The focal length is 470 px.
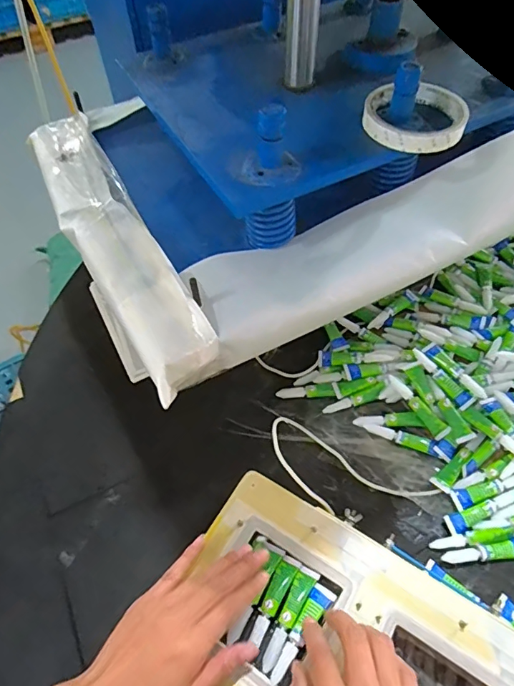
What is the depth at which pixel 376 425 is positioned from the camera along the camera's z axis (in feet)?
1.648

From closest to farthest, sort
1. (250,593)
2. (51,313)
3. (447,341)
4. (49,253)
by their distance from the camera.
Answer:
1. (250,593)
2. (447,341)
3. (51,313)
4. (49,253)

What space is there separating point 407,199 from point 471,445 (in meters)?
0.256

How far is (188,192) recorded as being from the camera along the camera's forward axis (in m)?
0.491

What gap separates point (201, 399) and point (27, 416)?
0.202 meters

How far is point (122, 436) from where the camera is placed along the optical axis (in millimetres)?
511

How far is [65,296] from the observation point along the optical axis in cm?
62.1

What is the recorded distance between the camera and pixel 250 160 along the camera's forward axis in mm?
397

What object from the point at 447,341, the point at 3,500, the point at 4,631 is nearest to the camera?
the point at 4,631

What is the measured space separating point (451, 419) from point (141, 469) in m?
0.329

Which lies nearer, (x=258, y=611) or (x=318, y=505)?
(x=258, y=611)

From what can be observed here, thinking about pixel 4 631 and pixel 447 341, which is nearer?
pixel 4 631

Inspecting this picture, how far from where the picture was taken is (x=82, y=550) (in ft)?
1.471

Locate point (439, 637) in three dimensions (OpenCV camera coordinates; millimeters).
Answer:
(146, 235, 374)

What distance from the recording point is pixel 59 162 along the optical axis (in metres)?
0.527

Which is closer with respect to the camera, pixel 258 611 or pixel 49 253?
pixel 258 611

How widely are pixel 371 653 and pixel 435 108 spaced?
0.455 metres

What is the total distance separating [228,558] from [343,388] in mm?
222

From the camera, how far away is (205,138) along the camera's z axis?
426 millimetres

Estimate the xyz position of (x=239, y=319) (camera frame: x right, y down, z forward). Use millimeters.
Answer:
(-15, -20, 397)

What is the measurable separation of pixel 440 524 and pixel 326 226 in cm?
30.6

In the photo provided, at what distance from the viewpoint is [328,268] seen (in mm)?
422

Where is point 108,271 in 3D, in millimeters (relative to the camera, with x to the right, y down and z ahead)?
(-139, -67, 438)
